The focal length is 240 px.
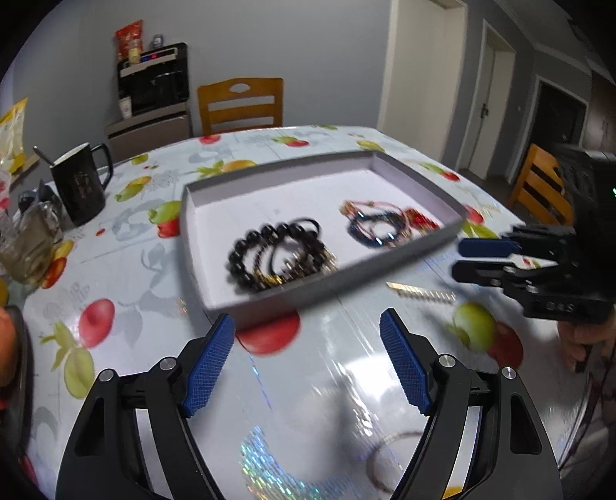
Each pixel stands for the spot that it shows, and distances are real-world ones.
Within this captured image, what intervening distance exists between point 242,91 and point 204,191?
3.304 ft

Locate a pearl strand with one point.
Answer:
[422, 292]

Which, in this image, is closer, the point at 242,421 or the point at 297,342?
the point at 242,421

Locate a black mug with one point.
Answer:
(81, 189)

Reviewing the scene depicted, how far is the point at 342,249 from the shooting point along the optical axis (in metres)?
0.230

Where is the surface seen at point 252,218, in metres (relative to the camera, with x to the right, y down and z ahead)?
(-0.063, -0.041, 0.260)

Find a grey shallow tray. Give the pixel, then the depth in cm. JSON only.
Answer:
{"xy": [308, 292], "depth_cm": 16.8}

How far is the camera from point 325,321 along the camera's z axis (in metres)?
0.174

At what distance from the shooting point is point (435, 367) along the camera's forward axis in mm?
71

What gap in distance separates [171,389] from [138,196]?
14.26 inches

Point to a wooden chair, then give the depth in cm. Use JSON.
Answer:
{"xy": [241, 106], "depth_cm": 95.0}

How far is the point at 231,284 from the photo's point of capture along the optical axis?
19.2 centimetres

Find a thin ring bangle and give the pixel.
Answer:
[389, 462]

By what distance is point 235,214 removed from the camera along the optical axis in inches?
10.42

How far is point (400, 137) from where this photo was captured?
1766 mm

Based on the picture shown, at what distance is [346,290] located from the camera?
0.644 ft

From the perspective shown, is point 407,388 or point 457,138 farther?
point 457,138

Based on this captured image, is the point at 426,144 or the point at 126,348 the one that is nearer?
the point at 126,348

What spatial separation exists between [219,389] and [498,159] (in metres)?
3.966

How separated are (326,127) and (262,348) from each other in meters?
0.602

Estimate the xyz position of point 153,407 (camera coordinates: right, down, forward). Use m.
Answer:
(-0.048, 0.048, 0.050)

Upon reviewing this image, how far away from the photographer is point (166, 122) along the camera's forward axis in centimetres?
75.9
